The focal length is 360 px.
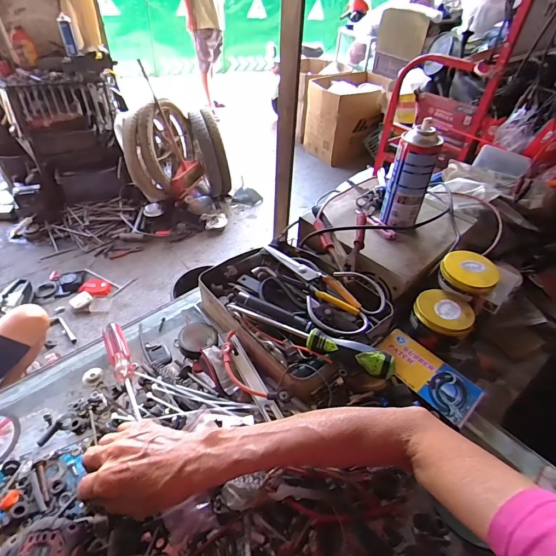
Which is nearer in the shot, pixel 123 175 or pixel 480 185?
pixel 480 185

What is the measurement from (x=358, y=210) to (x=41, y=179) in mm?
2442

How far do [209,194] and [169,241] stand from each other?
55.0cm

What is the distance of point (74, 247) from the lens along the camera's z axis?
2.259 metres

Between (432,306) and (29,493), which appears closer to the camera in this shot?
(29,493)

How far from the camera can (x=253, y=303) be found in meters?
0.513

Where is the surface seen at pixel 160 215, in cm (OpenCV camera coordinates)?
(-81.0, -43.0, 250.1)

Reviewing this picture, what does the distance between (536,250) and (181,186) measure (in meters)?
2.178

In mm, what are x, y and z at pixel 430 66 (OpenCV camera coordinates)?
(546, -758, 1305)

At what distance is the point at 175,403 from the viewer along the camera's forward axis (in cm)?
46.0

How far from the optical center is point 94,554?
0.351m

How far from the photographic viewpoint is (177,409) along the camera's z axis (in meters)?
0.450

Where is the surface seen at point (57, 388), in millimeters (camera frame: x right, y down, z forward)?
(-291, 145, 480)

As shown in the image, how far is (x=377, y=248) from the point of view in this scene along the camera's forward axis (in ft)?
2.065

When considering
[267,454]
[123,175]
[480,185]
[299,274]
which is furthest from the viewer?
[123,175]

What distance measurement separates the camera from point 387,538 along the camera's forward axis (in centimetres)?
38.1

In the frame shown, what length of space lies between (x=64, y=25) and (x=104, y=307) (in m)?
1.594

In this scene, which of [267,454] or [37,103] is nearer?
[267,454]

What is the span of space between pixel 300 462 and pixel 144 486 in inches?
5.51

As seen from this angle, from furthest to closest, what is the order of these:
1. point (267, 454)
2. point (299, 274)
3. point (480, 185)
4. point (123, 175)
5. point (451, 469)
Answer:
1. point (123, 175)
2. point (480, 185)
3. point (299, 274)
4. point (267, 454)
5. point (451, 469)

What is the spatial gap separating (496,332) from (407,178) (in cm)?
38.3

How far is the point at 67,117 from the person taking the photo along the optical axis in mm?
2201

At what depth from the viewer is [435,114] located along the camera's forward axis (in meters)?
1.199
